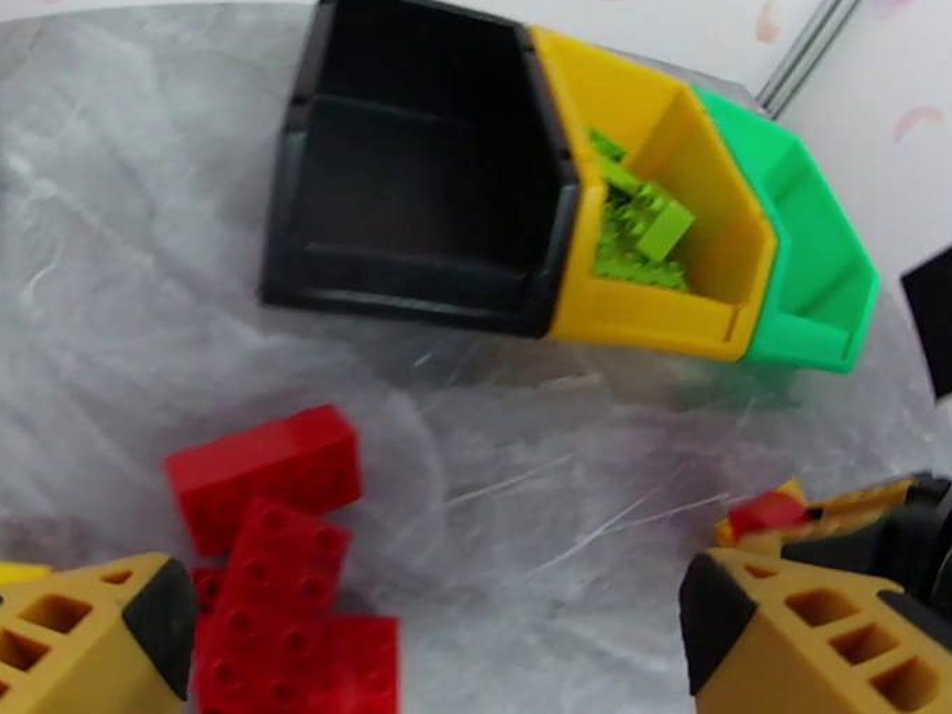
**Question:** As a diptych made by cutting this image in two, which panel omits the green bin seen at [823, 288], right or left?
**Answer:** left

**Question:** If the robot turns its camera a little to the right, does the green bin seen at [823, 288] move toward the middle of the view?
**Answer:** yes

